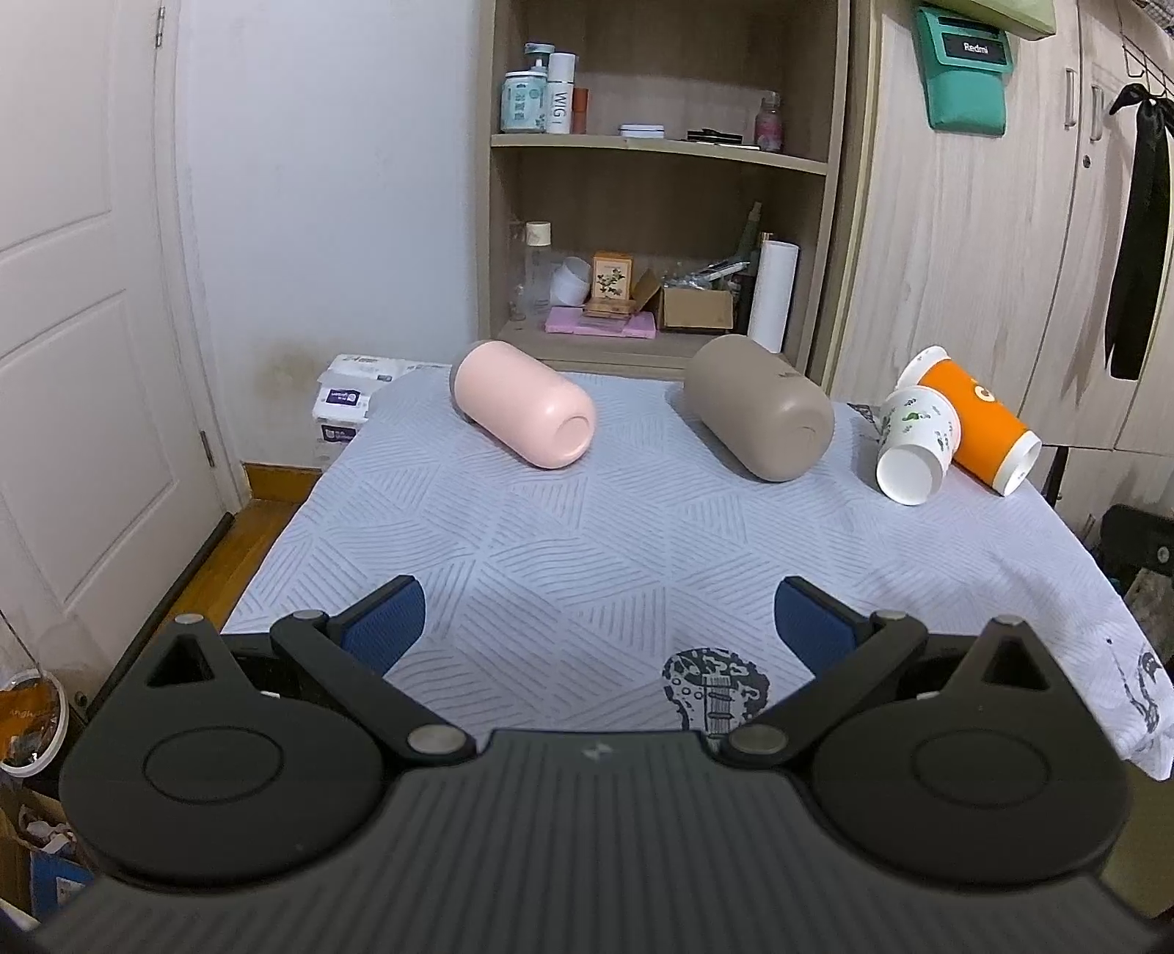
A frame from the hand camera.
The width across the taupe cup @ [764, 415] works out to 73 millimetres.
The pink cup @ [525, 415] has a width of 61 millimetres.
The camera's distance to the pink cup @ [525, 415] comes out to 346 millimetres.
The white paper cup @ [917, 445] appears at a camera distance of 338 millimetres.
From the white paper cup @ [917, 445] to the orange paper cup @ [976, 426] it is 106 millimetres.
